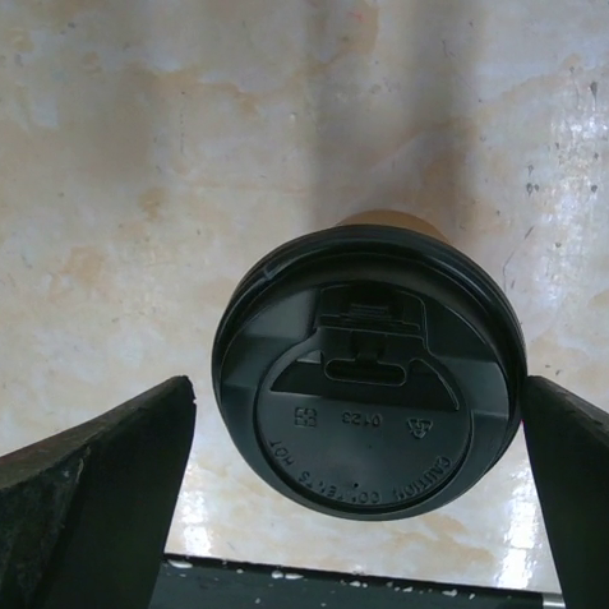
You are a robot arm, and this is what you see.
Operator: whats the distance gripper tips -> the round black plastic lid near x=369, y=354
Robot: Around 0.017 m
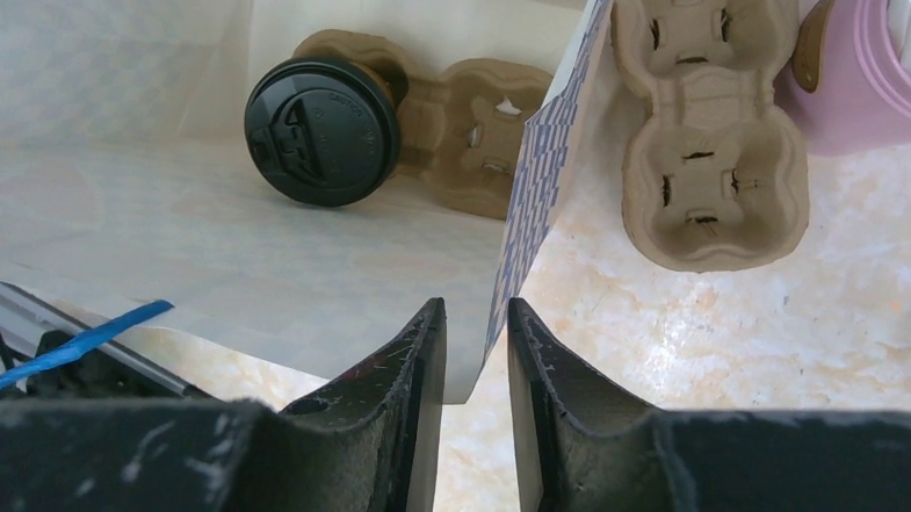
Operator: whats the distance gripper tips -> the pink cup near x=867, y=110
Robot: Around 0.236 m
